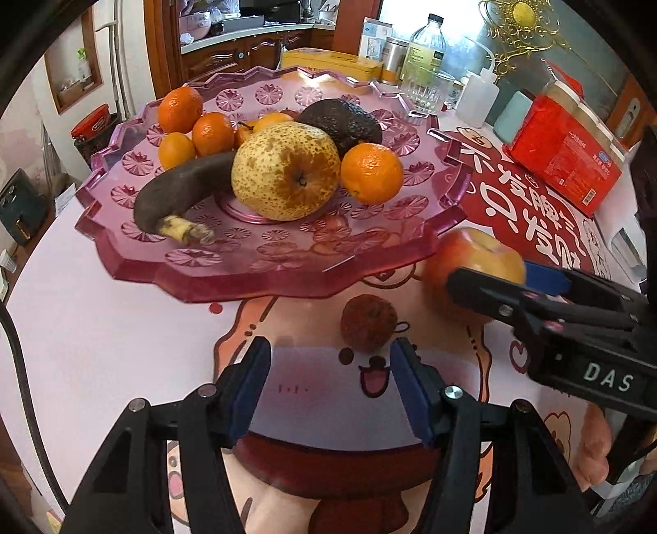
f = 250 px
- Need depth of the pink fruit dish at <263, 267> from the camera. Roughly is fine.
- Around 9 cm.
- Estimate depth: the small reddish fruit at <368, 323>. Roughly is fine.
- Around 13 cm.
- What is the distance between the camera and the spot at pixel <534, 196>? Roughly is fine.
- Around 28 cm.
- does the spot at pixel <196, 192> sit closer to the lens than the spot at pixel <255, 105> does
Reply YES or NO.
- YES.
